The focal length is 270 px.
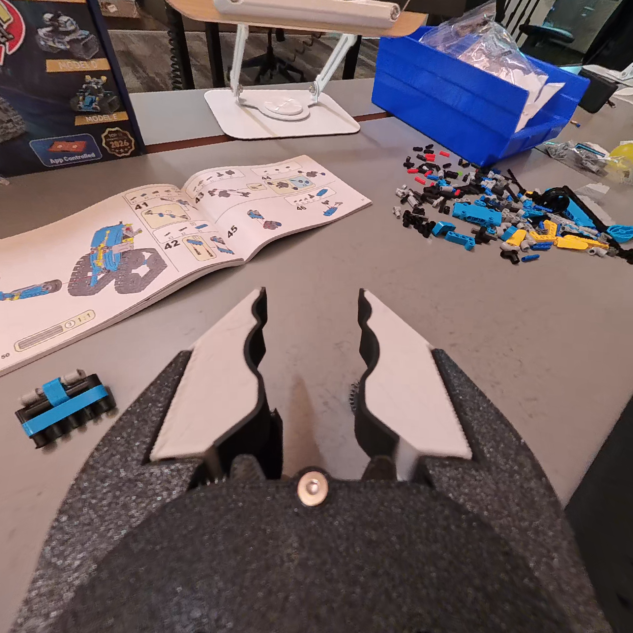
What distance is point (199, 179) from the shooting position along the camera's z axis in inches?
11.15

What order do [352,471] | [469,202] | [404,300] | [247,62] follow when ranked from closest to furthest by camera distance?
1. [352,471]
2. [404,300]
3. [469,202]
4. [247,62]

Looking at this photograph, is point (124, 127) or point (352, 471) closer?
point (352, 471)

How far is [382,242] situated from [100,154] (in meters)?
0.33

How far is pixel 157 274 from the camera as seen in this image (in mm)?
211

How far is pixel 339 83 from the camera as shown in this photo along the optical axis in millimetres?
557

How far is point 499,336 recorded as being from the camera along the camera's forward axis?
0.24 metres

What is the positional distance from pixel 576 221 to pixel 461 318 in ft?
0.93

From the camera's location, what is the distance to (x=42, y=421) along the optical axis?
0.15 meters

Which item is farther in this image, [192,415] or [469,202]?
[469,202]

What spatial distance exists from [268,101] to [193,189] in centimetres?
27.0

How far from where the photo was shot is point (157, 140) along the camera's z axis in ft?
1.12

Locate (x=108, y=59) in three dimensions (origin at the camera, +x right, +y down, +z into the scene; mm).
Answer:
(-191, -236, 245)

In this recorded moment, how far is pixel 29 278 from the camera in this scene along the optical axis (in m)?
0.20

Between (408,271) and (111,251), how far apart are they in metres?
0.27

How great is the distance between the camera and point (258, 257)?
255 mm

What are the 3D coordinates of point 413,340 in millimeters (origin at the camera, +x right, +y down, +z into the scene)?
(35, 9, 96)
